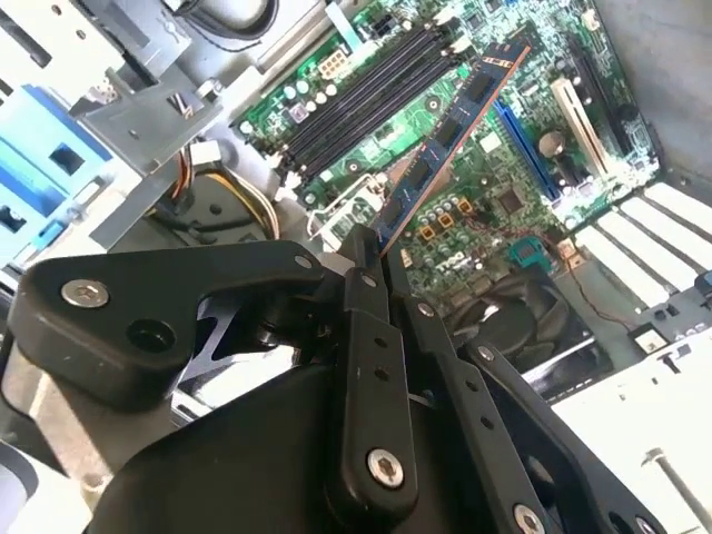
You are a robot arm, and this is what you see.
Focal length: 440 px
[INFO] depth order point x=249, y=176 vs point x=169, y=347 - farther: point x=249, y=176
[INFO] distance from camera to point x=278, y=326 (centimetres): 10.6
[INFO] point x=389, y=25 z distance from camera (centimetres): 28.6
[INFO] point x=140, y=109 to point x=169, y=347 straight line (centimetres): 20.4
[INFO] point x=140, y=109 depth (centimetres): 22.9
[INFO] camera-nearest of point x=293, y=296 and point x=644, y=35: point x=293, y=296
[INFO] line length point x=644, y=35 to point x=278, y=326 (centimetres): 30.0
